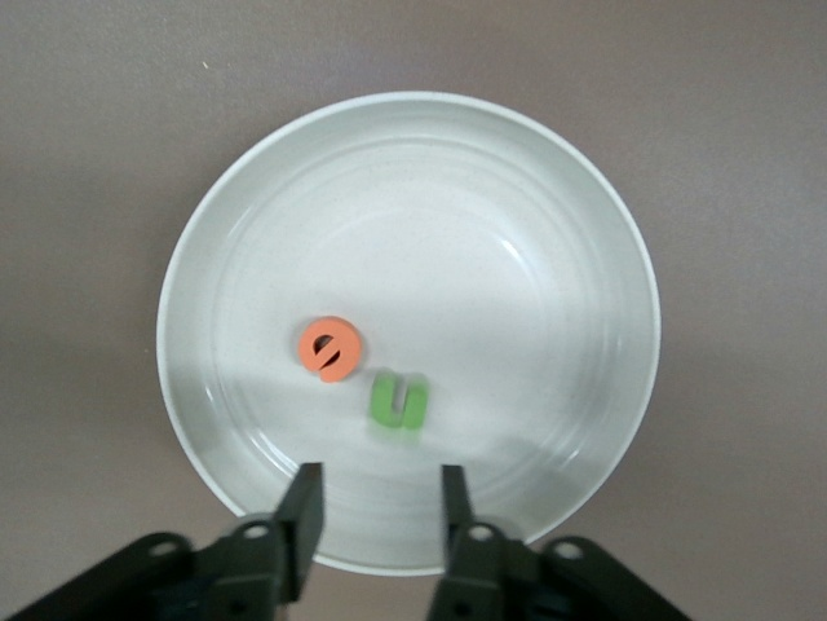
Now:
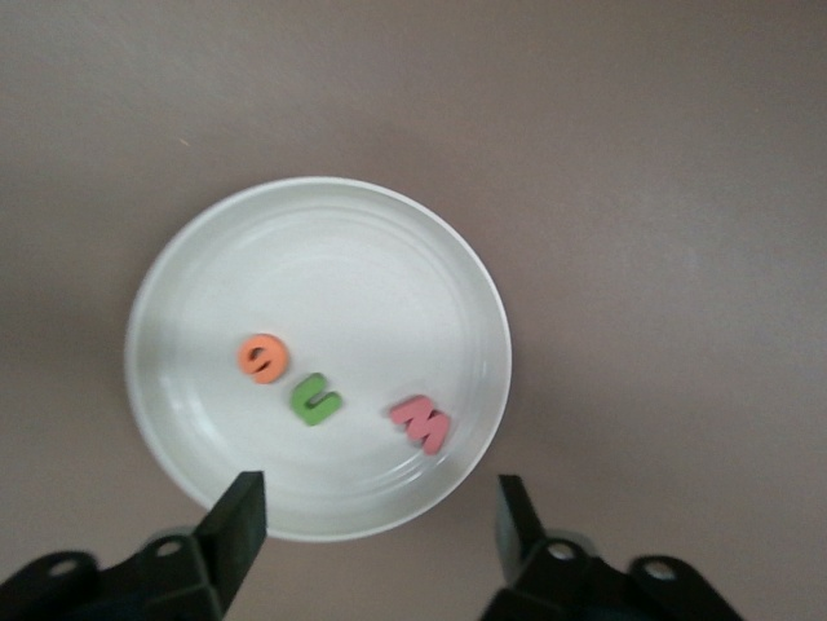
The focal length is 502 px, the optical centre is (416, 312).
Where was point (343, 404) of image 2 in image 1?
[433, 402]
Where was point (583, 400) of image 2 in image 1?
[740, 377]
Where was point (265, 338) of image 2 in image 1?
[331, 322]
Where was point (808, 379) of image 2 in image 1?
out of view
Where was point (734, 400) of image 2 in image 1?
out of view
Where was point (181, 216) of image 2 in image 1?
[210, 170]
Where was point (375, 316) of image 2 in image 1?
[469, 284]
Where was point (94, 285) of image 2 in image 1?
[109, 268]
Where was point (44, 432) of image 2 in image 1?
[66, 457]
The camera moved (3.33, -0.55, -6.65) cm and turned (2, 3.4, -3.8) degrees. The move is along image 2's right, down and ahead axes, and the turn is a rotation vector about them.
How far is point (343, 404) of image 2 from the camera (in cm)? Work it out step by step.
Same point in image 1: (433, 402)
Lens distortion: small
Corrected for the turn = (433, 402) rotated by (-2, -3.4, 3.8) degrees = (397, 420)
Disparity in x = 397 - 343 = 54 px
Pixels from centre = 397 - 416 = -19 px
Depth = (focal length · move right - pixels from centre · move ahead) / disparity = (502 · 3.33 - (-19) · (-6.65)) / 54 = (1671.66 - 126.35) / 54 = 1545.31 / 54 = 28.6 cm
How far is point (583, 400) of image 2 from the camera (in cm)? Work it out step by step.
Same point in image 1: (740, 377)
Lens distortion: small
Corrected for the turn = (740, 377) rotated by (-2, -3.4, 3.8) degrees = (696, 412)
Disparity in x = 696 - 583 = 113 px
Pixels from centre = 696 - 416 = 280 px
Depth = (focal length · move right - pixels from centre · move ahead) / disparity = (502 · 3.33 - 280 · (-6.65)) / 113 = (1671.66 - (-1862)) / 113 = 3533.66 / 113 = 31.3 cm
